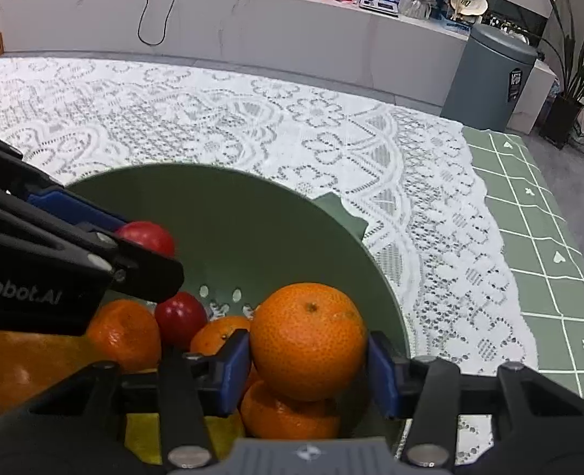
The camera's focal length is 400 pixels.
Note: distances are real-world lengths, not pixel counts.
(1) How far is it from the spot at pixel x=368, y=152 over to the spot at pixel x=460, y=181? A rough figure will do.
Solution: It comes to 10 cm.
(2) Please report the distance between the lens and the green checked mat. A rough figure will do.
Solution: 35 cm, roughly.
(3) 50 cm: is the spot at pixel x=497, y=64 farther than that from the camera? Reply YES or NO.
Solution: YES
